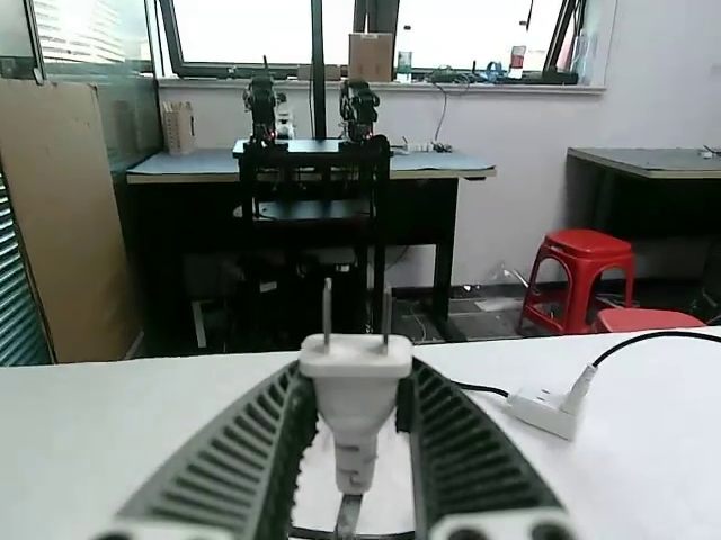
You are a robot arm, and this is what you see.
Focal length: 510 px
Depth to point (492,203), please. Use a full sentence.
The camera sees point (492,203) at a depth of 2.18 m.
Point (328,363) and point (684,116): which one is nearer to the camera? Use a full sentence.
Between point (684,116) and point (328,363), the nearer to the camera turns out to be point (328,363).
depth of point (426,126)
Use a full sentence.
The z-distance from the camera to point (426,126) is 2.02 m.
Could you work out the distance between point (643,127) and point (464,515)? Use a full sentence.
The distance of point (643,127) from point (464,515) is about 2.42 m.
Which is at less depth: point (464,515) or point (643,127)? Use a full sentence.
Checking point (464,515) against point (643,127), the one with less depth is point (464,515).
